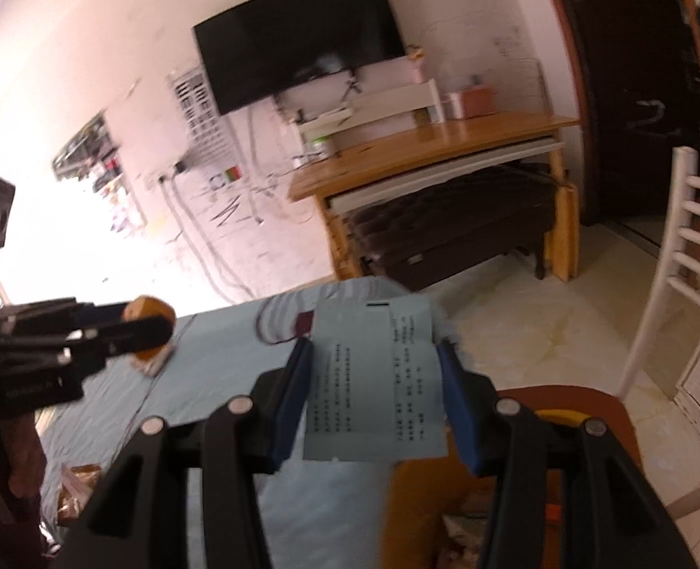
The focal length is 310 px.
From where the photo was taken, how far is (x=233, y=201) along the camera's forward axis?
1516mm

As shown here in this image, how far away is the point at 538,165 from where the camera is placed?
49.05 inches

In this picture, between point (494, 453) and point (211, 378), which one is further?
point (211, 378)

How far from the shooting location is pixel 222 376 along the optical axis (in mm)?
288

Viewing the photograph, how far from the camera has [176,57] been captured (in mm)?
1080

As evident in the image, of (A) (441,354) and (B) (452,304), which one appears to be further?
(B) (452,304)

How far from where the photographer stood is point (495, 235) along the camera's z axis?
1.059 meters

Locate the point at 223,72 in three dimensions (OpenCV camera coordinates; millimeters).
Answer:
(-634, -1001, 1134)

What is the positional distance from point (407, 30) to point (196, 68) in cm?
109.3

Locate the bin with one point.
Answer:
(417,521)

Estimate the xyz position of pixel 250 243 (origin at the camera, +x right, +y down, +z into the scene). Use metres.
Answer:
(-0.551, -0.222, 1.638)

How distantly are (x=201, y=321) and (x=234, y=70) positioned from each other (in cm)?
134.4

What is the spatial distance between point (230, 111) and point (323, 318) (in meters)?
1.516

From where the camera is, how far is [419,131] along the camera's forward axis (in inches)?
51.00

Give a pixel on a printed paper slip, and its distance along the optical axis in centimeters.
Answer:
(373, 380), 11.0 centimeters

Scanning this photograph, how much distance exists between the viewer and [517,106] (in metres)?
1.367

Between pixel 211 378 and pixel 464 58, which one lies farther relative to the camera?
pixel 464 58

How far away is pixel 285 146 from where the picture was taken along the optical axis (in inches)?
54.96

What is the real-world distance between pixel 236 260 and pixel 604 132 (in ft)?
7.309
